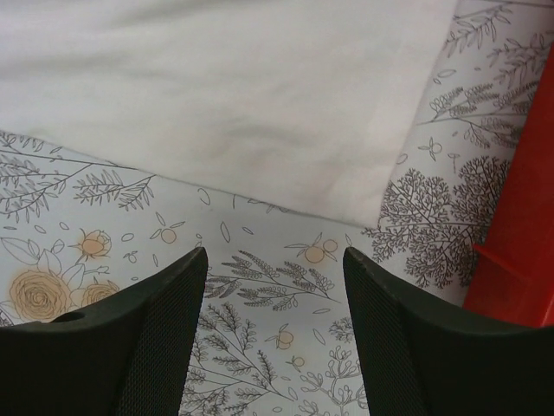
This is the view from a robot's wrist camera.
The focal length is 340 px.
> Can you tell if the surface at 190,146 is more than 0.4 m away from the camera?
No.
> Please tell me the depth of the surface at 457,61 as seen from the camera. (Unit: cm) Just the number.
17.9
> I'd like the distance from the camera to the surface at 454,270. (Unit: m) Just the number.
0.207
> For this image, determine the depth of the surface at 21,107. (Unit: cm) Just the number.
18.9
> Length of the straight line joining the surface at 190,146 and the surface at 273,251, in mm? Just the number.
78
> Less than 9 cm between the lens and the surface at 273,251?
No.
